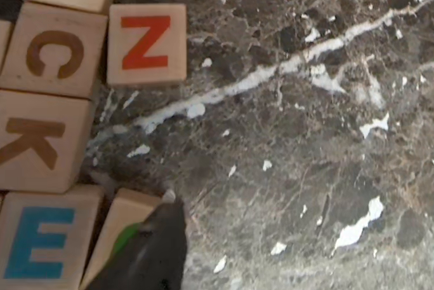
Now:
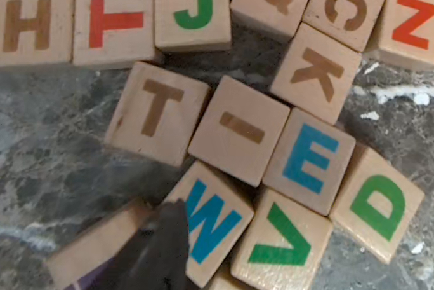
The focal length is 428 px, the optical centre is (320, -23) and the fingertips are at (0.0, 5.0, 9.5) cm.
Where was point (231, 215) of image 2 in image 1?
out of view
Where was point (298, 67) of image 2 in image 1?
[2, 145]
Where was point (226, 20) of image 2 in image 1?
out of view
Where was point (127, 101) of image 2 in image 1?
out of view
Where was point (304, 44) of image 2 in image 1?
[5, 115]
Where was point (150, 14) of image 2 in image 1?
out of view
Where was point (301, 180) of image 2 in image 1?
[32, 273]
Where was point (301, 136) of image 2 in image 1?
[23, 223]
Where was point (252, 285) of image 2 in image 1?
out of view
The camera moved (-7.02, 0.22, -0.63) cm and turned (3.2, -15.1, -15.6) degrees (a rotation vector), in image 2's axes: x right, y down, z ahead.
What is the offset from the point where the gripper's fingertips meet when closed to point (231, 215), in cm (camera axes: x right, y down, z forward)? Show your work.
Same point in image 1: out of view, so can't triangulate
Estimated depth ~ 15.7 cm
Right of the camera ~ -3.2 cm
Down from the camera ~ 8.2 cm
From the fingertips = (right, down, depth) - fingertips = (-3.2, 8.2, 15.7) - (0.0, 5.0, 9.5) = (-3.2, 3.2, 6.2) cm
Between the fingers? no
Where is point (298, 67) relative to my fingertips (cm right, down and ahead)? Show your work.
Same point in image 1: (2, 145)
Lens distortion: small
Corrected for the turn = (2, 145) rotated by (-3.2, 15.1, 15.6) degrees = (117, 79)
Parallax in x = 117 - 298 = -181 px
Pixels from centre = 117 - 320 = -203 px
Depth = (focal length * move right - pixels from centre * move ahead) / parallax = (428 * (-7.02) - (-203) * (-0.63)) / (-181) = (-3004.56 - 127.89) / (-181) = -3132.45 / (-181) = 17.3 cm
Right of the camera ~ -0.9 cm
Down from the camera ~ 3.4 cm
From the fingertips = (right, down, depth) - fingertips = (-0.9, 3.4, 17.3) - (0.0, 5.0, 9.5) = (-0.9, -1.6, 7.8) cm
Between the fingers? no
